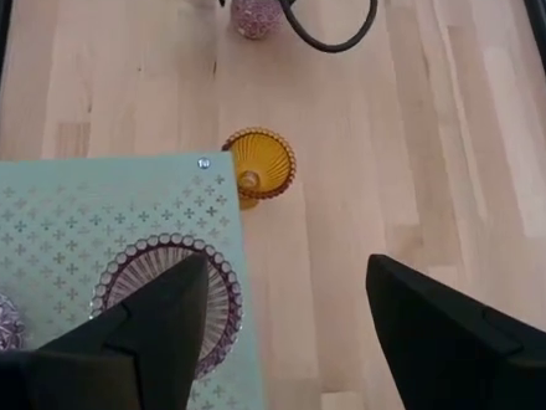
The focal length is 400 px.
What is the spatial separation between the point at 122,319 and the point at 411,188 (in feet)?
1.541

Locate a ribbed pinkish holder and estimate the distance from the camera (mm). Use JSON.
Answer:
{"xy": [217, 307], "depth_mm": 192}

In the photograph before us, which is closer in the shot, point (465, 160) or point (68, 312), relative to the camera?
point (68, 312)

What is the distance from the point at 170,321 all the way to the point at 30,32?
0.502 metres

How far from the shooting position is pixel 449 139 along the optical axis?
0.526 m

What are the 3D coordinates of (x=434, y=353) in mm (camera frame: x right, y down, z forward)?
(30, 27, 75)

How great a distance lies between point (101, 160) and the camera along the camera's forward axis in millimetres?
284

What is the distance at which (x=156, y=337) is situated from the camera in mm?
65

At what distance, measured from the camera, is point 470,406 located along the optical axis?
0.066 metres

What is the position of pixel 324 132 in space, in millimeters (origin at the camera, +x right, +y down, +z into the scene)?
(61, -88, 489)

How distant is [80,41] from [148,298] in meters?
0.475

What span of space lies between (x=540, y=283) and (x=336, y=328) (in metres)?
0.265

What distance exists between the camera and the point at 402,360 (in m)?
0.088

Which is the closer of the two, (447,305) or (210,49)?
(447,305)

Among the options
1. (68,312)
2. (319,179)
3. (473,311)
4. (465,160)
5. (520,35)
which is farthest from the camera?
(520,35)

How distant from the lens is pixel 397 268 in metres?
0.095

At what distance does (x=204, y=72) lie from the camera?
1.562 feet

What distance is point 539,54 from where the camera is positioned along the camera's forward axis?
604 millimetres
